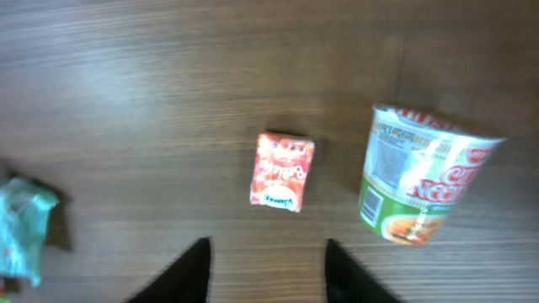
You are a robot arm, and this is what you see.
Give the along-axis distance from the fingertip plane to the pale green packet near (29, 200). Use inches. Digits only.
6.8
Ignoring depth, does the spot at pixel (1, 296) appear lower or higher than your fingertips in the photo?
lower
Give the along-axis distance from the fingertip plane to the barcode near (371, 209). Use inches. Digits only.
5.0
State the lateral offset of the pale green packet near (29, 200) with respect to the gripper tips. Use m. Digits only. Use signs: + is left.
+0.262
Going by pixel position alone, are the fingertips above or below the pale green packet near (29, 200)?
below
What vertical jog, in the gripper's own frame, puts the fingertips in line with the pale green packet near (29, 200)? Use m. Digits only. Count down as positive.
+0.102
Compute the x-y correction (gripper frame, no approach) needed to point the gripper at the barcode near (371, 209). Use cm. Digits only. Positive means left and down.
-9.2, +7.7
